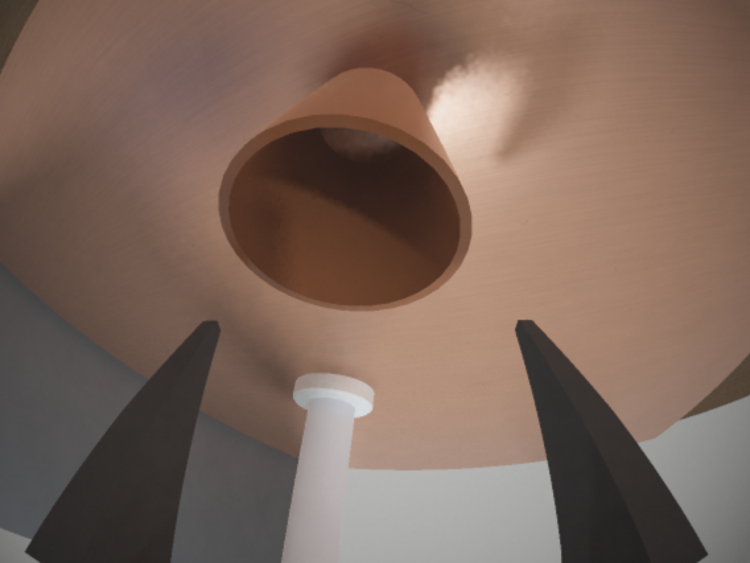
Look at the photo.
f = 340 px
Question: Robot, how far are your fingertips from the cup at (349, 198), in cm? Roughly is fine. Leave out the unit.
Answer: 6

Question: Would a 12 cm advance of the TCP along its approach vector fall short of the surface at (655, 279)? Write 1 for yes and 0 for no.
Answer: 0

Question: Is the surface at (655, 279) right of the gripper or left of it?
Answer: right

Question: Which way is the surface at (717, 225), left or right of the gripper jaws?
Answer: right

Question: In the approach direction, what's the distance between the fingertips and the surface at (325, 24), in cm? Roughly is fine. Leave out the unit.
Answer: 6

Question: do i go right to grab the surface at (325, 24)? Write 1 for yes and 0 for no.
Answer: 0

